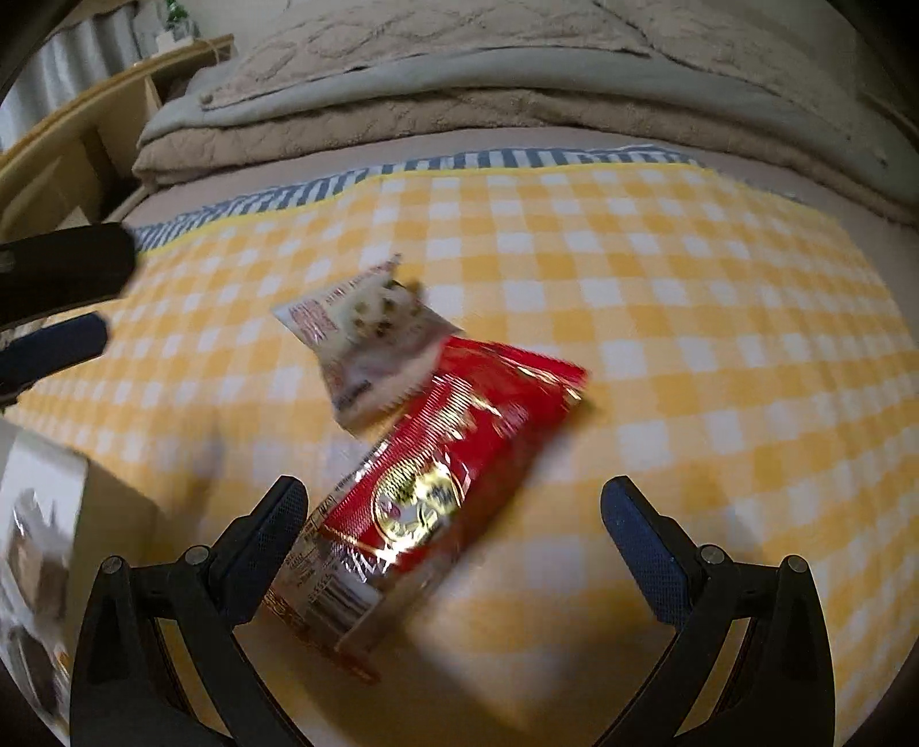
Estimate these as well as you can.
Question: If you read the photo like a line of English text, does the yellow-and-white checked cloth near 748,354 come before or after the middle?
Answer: After.

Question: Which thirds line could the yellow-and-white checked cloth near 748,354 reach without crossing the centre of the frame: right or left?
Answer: Right.

